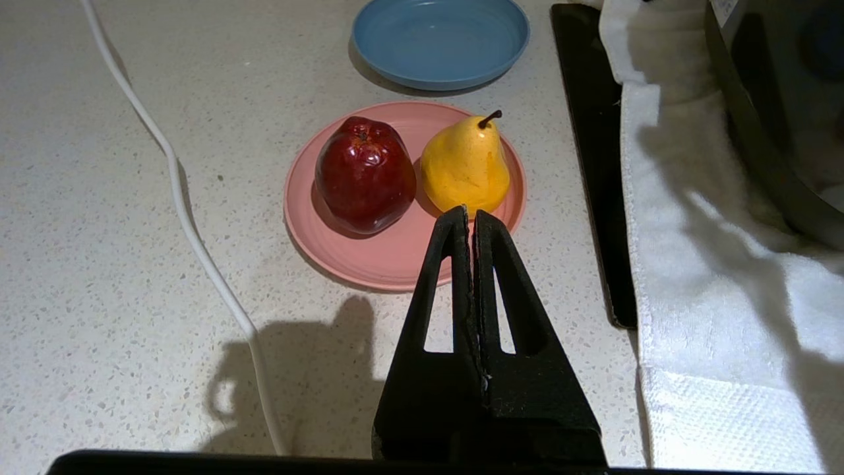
(1) the red apple broader than 3.3 centimetres
Write 1 for yes and 0 for no.
Solution: 1
(2) Of the blue plate at pixel x=440, y=45 and the yellow pear, which has the smaller depth?
Solution: the yellow pear
